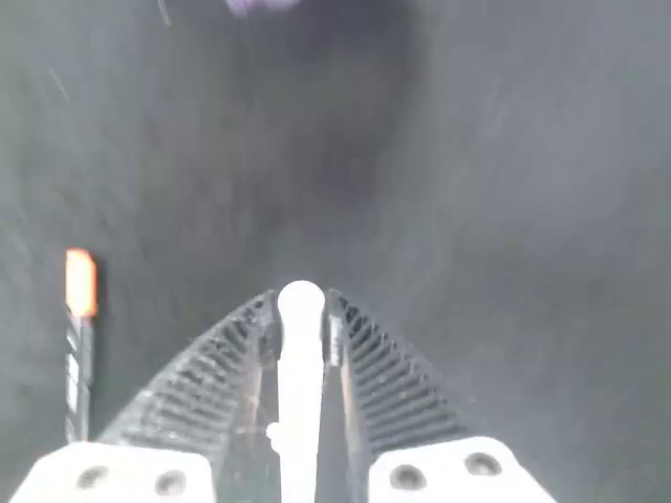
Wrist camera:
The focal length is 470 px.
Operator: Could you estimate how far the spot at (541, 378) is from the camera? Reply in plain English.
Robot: About 0.240 m from the camera.
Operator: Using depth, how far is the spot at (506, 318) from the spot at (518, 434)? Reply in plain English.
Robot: That's roughly 0.061 m.
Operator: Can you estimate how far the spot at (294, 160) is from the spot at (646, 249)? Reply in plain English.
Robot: About 0.177 m, straight-line.
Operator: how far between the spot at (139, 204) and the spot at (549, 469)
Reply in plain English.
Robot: approx 0.245 m
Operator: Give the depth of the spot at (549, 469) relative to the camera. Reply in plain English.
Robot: Roughly 0.244 m.
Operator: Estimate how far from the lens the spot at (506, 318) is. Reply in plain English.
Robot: About 0.237 m.
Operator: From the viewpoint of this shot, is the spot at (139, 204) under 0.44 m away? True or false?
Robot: True.
